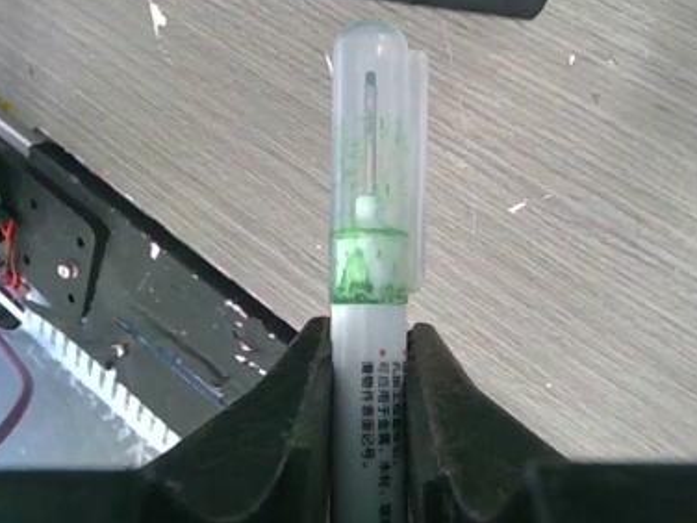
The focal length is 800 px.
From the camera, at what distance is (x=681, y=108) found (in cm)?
24.9

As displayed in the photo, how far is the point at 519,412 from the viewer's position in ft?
1.060

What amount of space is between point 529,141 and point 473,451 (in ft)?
0.707

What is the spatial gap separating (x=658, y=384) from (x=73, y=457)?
15.38 inches

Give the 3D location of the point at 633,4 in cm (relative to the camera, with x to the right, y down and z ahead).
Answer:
(9.0, -8.1, 24.7)

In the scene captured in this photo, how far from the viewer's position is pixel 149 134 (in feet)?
1.305

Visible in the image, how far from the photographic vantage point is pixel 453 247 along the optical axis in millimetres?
316

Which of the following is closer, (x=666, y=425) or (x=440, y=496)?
(x=440, y=496)

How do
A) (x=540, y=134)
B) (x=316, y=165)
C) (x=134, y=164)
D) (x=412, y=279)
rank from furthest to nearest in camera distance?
(x=134, y=164)
(x=316, y=165)
(x=540, y=134)
(x=412, y=279)

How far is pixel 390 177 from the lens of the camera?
0.379 feet

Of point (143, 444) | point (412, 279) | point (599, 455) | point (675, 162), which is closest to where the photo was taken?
point (412, 279)

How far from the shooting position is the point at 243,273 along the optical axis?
15.37 inches

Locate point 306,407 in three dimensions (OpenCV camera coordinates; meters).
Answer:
(-0.005, 0.018, 0.100)

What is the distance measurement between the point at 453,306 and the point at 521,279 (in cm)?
3.4

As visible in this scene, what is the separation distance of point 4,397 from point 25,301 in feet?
0.321

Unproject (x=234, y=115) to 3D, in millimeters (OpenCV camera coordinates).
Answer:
(-51, -65, 361)

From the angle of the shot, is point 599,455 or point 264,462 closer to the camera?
point 264,462

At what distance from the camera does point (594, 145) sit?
0.885ft

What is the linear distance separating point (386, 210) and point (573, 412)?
22.0cm

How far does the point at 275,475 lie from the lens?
0.076 meters

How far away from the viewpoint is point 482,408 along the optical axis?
97mm

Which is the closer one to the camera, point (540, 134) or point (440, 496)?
point (440, 496)

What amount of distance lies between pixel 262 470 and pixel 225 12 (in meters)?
0.298
